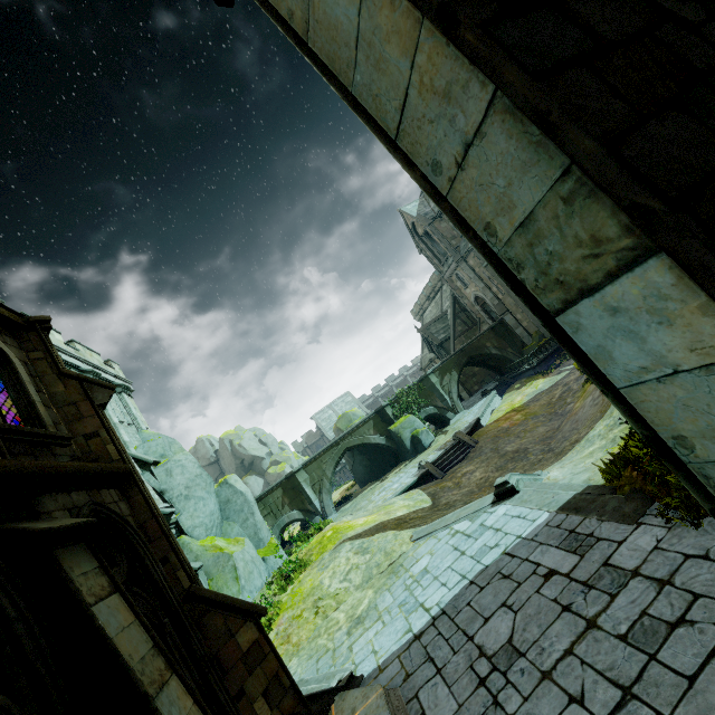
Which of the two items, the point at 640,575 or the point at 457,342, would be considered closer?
the point at 640,575

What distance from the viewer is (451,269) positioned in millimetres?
39156

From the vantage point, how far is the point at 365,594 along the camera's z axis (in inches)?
416

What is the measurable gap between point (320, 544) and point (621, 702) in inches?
572

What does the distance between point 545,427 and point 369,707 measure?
52.9ft

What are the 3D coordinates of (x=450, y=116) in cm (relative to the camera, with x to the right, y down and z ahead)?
(57, -146, 217)

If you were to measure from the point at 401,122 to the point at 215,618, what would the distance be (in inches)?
295

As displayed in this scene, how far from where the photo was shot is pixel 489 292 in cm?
3644

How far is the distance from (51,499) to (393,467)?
2849 cm

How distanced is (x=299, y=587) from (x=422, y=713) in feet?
30.1

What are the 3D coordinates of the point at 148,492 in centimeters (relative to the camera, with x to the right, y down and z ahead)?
(-388, 249, 662)

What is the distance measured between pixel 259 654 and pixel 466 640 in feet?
11.6

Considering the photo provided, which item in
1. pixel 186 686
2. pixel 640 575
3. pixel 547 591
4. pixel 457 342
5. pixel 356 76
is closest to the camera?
pixel 356 76

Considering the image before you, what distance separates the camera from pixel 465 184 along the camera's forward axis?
237 cm

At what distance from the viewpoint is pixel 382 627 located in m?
8.23

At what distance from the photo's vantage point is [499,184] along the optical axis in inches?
84.8

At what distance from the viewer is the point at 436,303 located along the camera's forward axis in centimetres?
5197

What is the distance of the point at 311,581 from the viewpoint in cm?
1316

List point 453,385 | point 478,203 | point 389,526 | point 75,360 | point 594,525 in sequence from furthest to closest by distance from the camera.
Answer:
point 453,385 → point 75,360 → point 389,526 → point 594,525 → point 478,203

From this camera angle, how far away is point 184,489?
57.4ft

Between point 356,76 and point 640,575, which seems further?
point 640,575

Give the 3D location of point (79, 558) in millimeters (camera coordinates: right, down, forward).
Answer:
(-3058, 2209, 3938)

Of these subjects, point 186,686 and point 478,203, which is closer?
point 478,203
